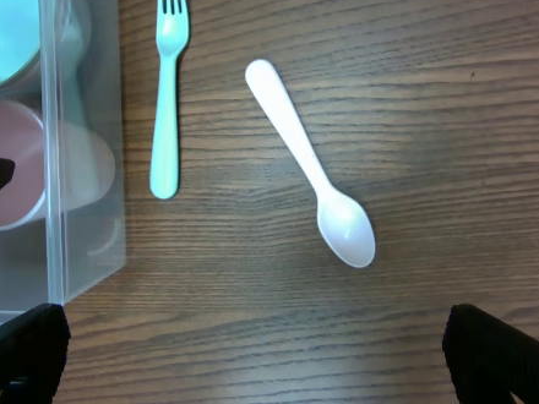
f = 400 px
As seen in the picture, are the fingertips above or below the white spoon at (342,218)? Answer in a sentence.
The fingertips appear below the white spoon at (342,218) in the picture.
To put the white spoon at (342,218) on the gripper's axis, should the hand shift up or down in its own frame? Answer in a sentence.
To aim directly at the white spoon at (342,218), the end effector must shift, in its own frame, down.
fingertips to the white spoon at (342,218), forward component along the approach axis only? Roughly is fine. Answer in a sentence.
The axial distance from the jaws to the white spoon at (342,218) is 16 cm.
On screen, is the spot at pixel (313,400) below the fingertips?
Yes.
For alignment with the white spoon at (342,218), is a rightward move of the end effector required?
yes
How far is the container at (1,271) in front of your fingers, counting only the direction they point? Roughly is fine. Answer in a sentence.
The container at (1,271) lies ahead of the gripper tips, along the gripper axis, by 19 cm.
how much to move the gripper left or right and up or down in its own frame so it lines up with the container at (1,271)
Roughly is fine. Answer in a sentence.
The sideways and vertical offset from the gripper's axis to the container at (1,271) is 21 cm to the left and 13 cm down.
